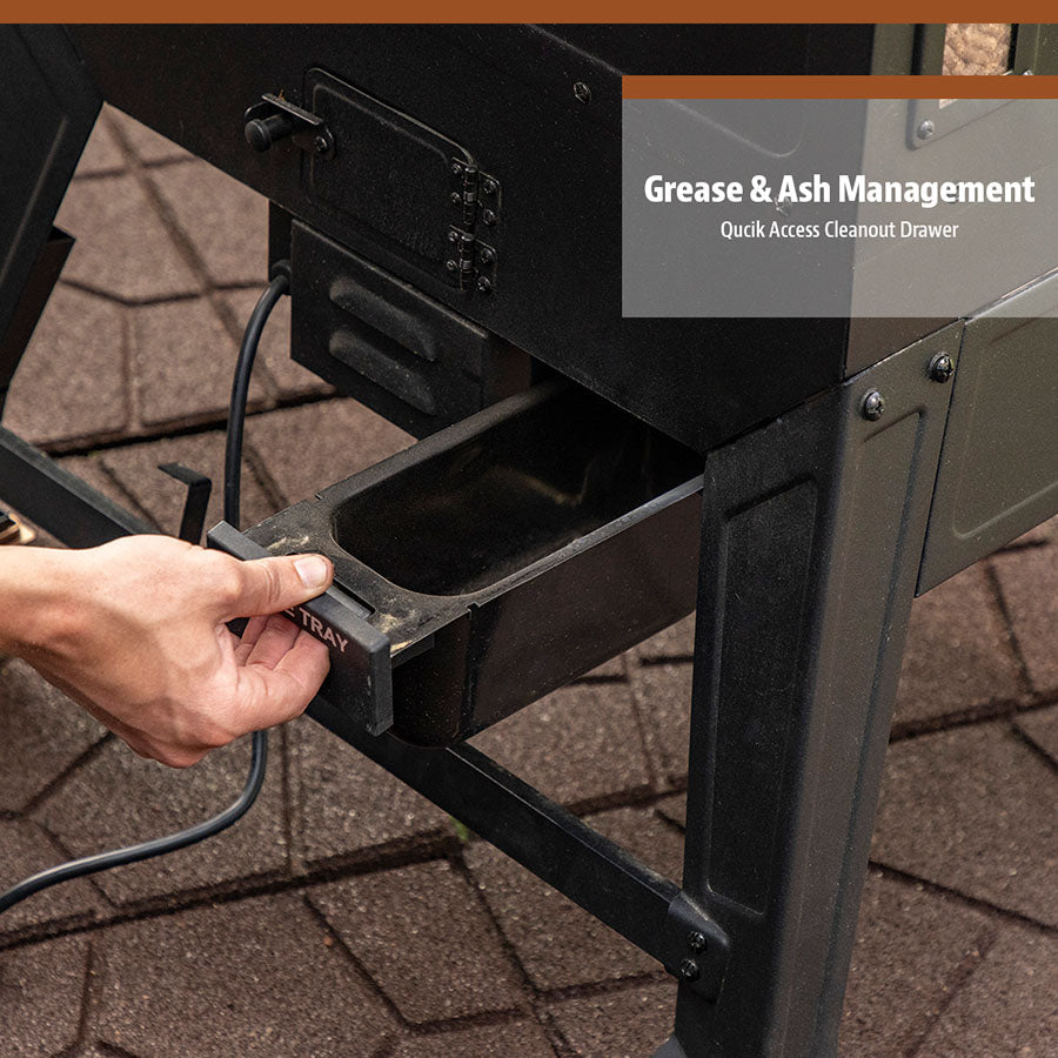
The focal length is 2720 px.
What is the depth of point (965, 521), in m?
1.55
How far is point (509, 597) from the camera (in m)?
1.48
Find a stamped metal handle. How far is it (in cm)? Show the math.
Position in the image: (342, 642)
Opposite edges: (225, 522), (392, 724)
Size in the image = √((392 - 225)² + (724 - 522)²) = 262 px
True size ≈ 14.0 cm
Depth = focal length · true size / size in the image = 2720 · 14.0 / 262 = 145.3 cm
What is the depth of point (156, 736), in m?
1.53
